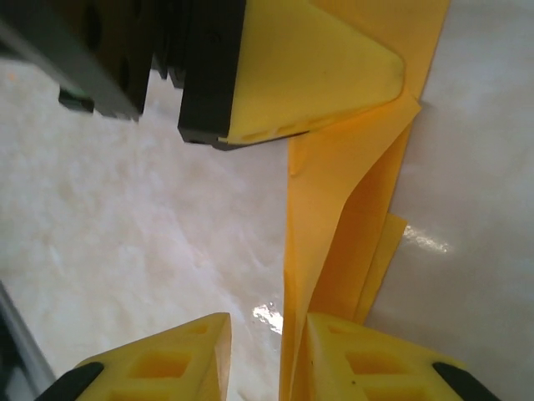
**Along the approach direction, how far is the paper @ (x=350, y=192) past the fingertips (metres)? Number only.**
0.035

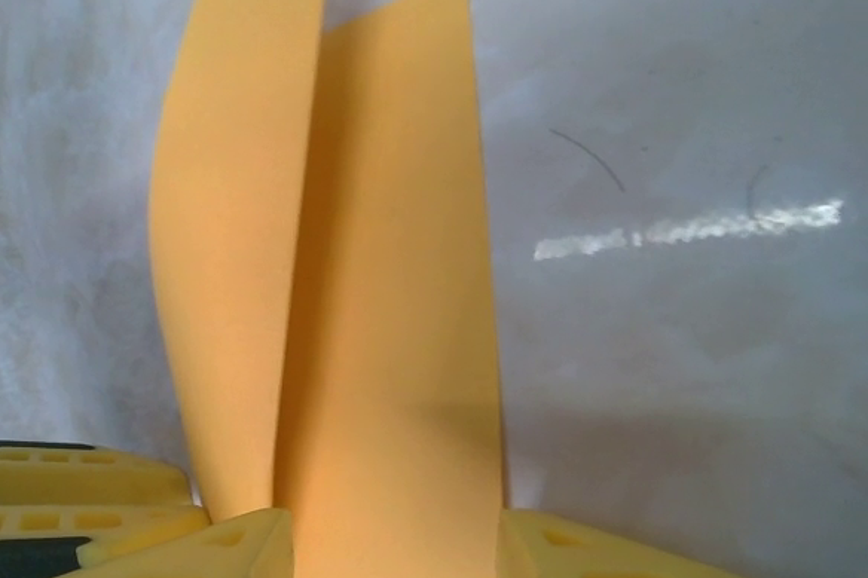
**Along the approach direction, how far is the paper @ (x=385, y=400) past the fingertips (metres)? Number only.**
0.025

